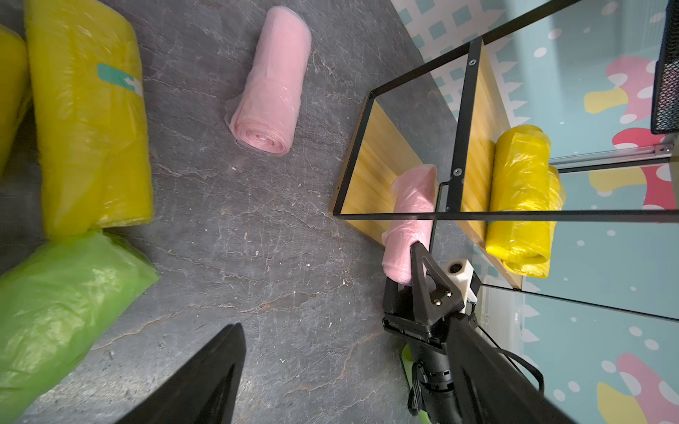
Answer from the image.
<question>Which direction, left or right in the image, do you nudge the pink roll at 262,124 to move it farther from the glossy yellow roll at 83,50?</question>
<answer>right</answer>
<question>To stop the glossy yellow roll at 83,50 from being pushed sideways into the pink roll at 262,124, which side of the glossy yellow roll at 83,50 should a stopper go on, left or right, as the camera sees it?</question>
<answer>right</answer>
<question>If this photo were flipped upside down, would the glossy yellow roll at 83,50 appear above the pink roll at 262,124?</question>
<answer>no</answer>
